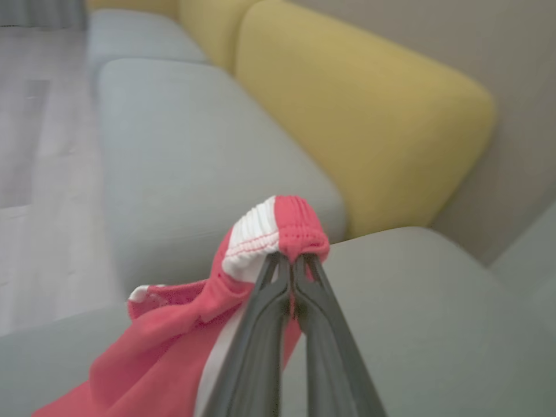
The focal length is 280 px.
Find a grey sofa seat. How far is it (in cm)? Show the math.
Position in the image: (201, 157)
Edges: (104, 180), (295, 143)
Apparent span = sqrt((295 - 104)^2 + (180 - 143)^2) = 195 px
Real span: about 55.8 cm
Depth = focal length * real span / apparent span = 280 * 55.8 / 195 = 80.1 cm
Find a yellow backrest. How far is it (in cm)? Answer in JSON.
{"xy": [387, 116], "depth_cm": 69.1}
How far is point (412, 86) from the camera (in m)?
0.65
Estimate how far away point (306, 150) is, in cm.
97.6
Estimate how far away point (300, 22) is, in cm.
99.9
